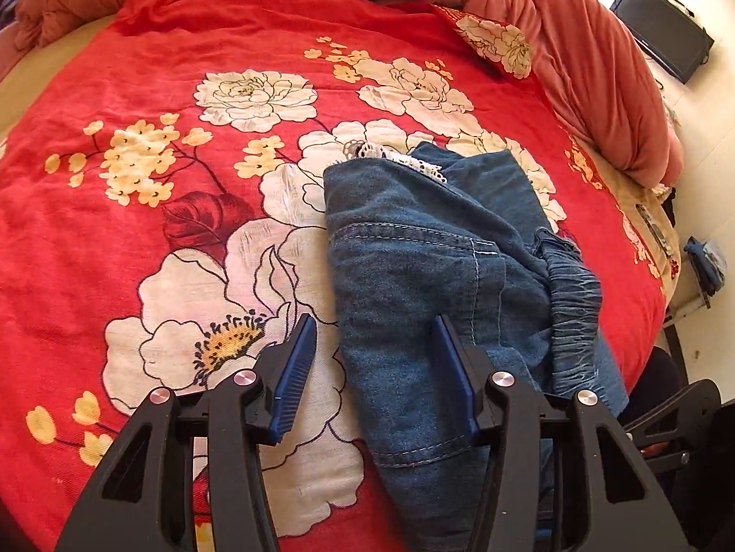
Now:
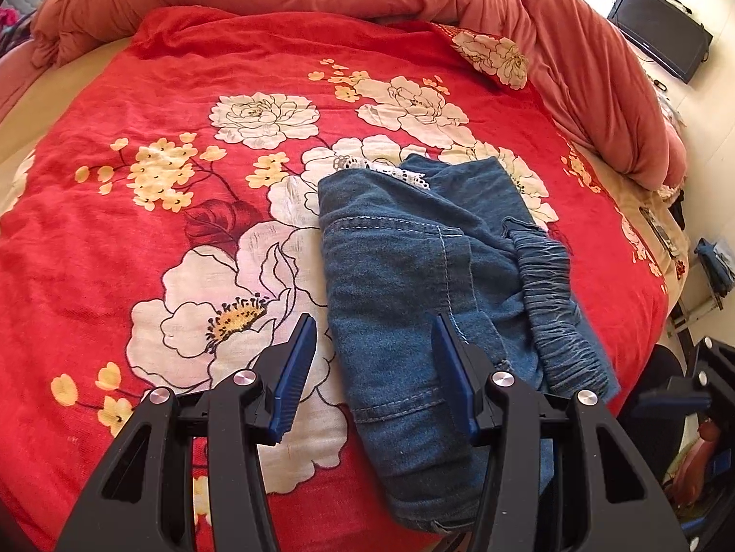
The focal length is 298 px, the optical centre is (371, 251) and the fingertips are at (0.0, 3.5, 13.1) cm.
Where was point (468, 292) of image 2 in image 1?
[493, 321]
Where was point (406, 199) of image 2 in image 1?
[431, 199]
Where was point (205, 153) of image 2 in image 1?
[188, 137]
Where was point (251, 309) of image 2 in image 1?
[246, 329]
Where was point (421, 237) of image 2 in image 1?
[453, 254]
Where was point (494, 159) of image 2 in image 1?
[508, 152]
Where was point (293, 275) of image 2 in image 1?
[292, 285]
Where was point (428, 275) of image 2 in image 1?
[455, 302]
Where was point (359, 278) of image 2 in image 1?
[381, 303]
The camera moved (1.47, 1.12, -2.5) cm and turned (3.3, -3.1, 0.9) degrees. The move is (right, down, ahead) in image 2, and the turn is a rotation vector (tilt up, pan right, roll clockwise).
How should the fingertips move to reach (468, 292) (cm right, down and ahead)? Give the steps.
Match in image 1: (493, 321)
Lens distortion: too large to triangulate
Depth ≈ 13.7 cm
Right of the camera ≈ 4.6 cm
Down from the camera ≈ 2.0 cm
Offset = (right, down, depth) − fingertips = (4.6, 2.0, 13.7) − (0.0, 3.5, 13.1) = (4.6, -1.5, 0.6) cm
Between the fingers? maybe
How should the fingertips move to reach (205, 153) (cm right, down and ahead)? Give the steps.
Match in image 1: (188, 137)
Lens distortion: too large to triangulate
Depth ≈ 20.7 cm
Right of the camera ≈ -13.6 cm
Down from the camera ≈ -8.0 cm
Offset = (right, down, depth) − fingertips = (-13.6, -8.0, 20.7) − (0.0, 3.5, 13.1) = (-13.6, -11.5, 7.6) cm
Between the fingers? no
